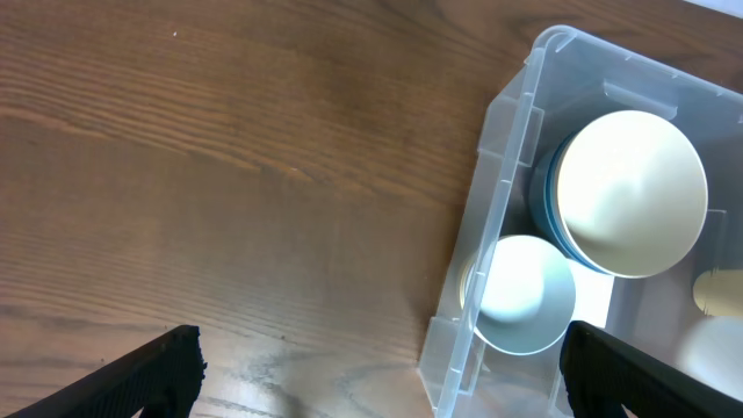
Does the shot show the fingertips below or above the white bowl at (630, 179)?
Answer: below
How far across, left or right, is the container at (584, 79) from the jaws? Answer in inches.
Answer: right by 8.6 inches
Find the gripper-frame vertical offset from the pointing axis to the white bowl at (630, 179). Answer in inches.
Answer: down by 3.2 inches
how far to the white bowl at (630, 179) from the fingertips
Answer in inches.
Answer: 17.3 inches
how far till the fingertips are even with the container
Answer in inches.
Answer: 13.2 inches
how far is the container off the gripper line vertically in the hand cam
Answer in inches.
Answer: up by 0.9 inches
